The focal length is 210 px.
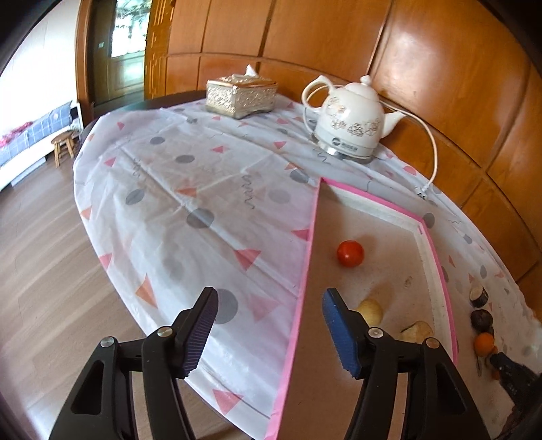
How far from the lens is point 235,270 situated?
185 mm

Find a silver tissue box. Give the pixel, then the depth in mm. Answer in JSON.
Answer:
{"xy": [242, 96], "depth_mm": 412}

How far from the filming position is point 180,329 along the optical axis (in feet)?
0.249

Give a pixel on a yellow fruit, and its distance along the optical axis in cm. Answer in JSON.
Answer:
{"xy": [371, 309], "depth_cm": 15.7}

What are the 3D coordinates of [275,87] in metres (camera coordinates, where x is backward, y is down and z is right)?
(-0.470, -0.408, 0.017)

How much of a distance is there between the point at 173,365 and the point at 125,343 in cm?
2.7

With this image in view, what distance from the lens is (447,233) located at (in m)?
0.301

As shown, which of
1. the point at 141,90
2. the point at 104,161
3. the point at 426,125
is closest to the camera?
the point at 104,161

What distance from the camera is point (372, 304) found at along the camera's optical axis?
161 mm

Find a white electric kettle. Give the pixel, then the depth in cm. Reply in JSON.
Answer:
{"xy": [352, 125], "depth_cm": 34.8}

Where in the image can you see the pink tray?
(310, 258)

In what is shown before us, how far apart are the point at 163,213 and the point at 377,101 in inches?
17.48

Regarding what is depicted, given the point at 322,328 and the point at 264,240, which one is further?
the point at 264,240

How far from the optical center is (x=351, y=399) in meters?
0.120

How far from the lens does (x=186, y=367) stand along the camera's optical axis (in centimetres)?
6.3

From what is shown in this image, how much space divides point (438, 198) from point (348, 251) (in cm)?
41.6

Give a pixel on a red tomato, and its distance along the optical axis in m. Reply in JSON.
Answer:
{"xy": [350, 253], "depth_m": 0.196}

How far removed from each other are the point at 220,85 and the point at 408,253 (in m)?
0.523

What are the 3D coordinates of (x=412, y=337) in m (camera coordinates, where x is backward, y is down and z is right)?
(-0.145, 0.097, 0.135)

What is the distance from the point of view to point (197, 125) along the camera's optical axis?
38.9cm

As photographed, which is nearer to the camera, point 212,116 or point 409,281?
point 409,281

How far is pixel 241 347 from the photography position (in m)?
0.144
